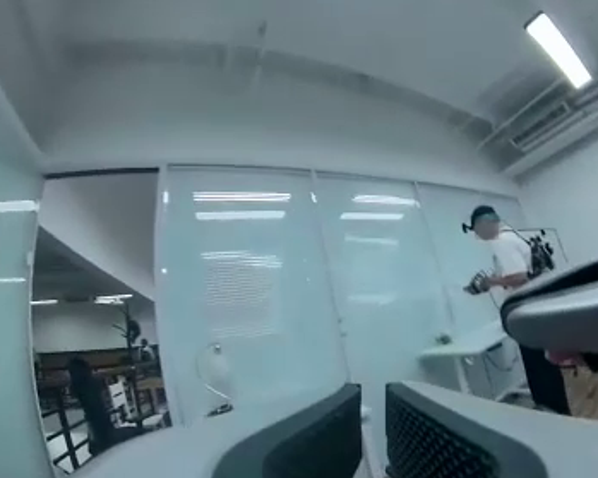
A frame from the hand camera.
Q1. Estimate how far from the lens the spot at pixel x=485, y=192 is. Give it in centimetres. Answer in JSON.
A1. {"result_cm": 257.3}

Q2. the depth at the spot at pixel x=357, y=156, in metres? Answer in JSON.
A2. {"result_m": 2.202}

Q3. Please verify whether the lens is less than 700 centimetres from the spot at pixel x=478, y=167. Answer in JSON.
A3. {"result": true}

